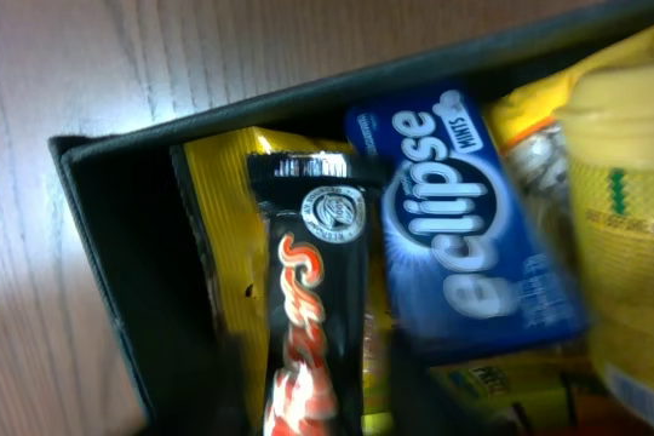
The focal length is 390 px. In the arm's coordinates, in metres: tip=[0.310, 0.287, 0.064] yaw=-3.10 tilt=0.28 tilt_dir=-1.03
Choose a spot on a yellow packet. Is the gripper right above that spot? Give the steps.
Yellow packet: pixel (217, 230)
Going straight down, the gripper lands at: (309, 360)
Error right in the image ~ -0.033 m
Error up in the image ~ 0.025 m
Image right, in the arm's axes = (cos(yaw), sin(yaw)) = (cos(-3.10), sin(-3.10)) = (-0.999, -0.042)
Image up, in the arm's axes = (-sin(yaw), cos(yaw)) = (0.042, -0.999)
Move = error right * image right + error up * image up = -0.033 * (-0.999, -0.042) + 0.025 * (0.042, -0.999) = (0.034, -0.024) m
Goal = tip + move = (0.310, 0.287) + (0.034, -0.024) = (0.344, 0.263) m
Distance to move = sqrt(0.034**2 + (-0.024)**2) = 0.042 m
Lined up (within 0.02 m)? 0.042 >= 0.02, so no
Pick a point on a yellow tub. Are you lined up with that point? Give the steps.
Yellow tub: pixel (641, 218)
Going straight down, the gripper lands at: (309, 360)
Error right in the image ~ 0.071 m
Error up in the image ~ 0.036 m
Image right, in the arm's axes = (cos(yaw), sin(yaw)) = (cos(-3.10), sin(-3.10)) = (-0.999, -0.042)
Image up, in the arm's axes = (-sin(yaw), cos(yaw)) = (0.042, -0.999)
Move = error right * image right + error up * image up = 0.071 * (-0.999, -0.042) + 0.036 * (0.042, -0.999) = (-0.069, -0.039) m
Goal = tip + move = (0.310, 0.287) + (-0.069, -0.039) = (0.241, 0.248) m
Distance to move = sqrt((-0.069)**2 + (-0.039)**2) = 0.079 m
Lined up (within 0.02 m)? 0.079 >= 0.02, so no
